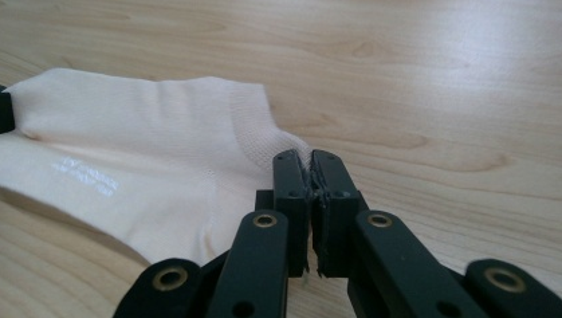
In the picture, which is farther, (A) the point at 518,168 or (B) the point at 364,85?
(B) the point at 364,85

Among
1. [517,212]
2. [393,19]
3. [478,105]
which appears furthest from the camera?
[393,19]

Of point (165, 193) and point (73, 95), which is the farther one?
point (73, 95)

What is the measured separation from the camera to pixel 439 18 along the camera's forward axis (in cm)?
18.5

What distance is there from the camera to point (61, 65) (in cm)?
23.0

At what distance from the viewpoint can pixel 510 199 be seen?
0.119 meters

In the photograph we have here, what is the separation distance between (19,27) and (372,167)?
0.345m

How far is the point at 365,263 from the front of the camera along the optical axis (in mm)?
66

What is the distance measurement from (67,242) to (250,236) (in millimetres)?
129

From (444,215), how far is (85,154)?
6.89 inches

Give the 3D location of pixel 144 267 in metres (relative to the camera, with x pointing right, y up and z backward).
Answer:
(-0.054, -0.043, -0.115)

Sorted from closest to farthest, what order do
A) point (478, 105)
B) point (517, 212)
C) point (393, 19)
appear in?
point (517, 212) < point (478, 105) < point (393, 19)

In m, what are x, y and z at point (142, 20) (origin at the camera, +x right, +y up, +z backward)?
(-0.116, 0.116, -0.244)

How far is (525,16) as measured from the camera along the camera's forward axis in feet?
0.566

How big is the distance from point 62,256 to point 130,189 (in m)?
0.053

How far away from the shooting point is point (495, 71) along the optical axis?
0.155 meters

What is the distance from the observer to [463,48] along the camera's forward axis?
0.548 ft

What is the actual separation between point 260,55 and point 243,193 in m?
0.111

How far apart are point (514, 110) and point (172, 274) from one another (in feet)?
0.543

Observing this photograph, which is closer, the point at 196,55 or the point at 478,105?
the point at 478,105

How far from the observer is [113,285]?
0.421 ft

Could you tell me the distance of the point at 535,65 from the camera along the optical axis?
0.153 m

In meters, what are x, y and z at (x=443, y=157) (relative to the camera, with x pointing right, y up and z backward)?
(0.075, 0.001, -0.134)
